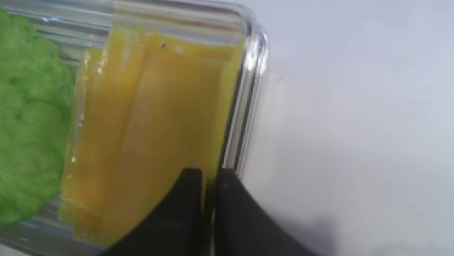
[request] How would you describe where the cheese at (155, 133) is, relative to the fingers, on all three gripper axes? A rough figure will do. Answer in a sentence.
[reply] In the end effector's own frame, reaching the cheese at (155, 133) takes a move of 1 inch left, 0 inches up and 2 inches forward.
